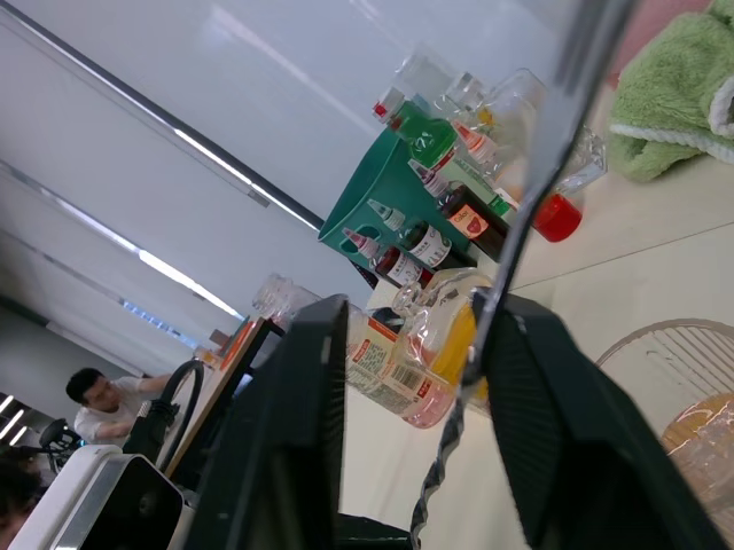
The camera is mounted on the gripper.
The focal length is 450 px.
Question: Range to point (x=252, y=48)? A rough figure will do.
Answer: 1046 mm.

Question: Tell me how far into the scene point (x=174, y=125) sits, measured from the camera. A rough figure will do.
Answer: 1342 mm.

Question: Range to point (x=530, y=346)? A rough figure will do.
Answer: 70 mm.

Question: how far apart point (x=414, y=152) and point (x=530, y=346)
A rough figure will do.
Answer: 479 mm.

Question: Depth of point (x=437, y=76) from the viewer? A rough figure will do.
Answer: 535 mm.

